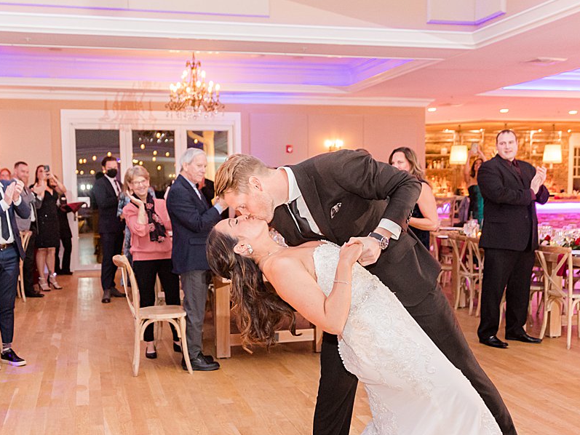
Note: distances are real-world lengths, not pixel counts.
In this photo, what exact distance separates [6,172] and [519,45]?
21.1ft

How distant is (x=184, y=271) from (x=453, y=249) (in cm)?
429

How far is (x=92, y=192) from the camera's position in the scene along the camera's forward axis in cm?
1203

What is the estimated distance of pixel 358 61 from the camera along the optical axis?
11.6 m

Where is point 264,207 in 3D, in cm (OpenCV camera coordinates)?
(-10, -4, 270)

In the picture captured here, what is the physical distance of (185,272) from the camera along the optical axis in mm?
5497

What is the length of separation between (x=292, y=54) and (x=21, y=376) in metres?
4.80

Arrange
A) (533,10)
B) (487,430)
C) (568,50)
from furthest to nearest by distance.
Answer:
(568,50) > (533,10) > (487,430)

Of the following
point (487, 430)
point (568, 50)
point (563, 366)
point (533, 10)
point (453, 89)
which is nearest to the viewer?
point (487, 430)

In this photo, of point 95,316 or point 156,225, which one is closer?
point 156,225

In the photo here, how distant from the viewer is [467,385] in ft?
8.61

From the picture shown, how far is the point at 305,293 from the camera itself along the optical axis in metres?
2.51

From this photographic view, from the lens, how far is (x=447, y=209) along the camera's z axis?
13702mm

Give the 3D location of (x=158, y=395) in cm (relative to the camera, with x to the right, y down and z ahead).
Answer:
(-92, 125, 485)

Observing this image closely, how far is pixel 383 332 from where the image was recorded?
2.62m

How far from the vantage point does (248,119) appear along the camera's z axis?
503 inches

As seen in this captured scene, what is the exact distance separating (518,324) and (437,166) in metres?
15.0

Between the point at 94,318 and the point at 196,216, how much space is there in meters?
2.92

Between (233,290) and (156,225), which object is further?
(156,225)

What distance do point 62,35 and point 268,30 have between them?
2058 millimetres

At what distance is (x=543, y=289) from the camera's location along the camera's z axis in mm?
6858

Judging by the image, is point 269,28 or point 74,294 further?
point 74,294

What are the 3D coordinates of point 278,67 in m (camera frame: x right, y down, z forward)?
(-0.20, -2.54, 12.18)
